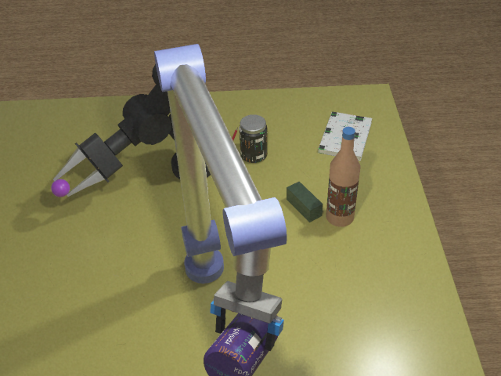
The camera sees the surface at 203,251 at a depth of 150 cm.
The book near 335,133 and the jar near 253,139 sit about 29 cm from each other.
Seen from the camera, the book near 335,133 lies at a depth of 194 cm.
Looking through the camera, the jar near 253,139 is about 181 cm away.
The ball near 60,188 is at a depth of 163 cm.
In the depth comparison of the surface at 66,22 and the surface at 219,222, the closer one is the surface at 219,222.
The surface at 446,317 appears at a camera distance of 148 cm.
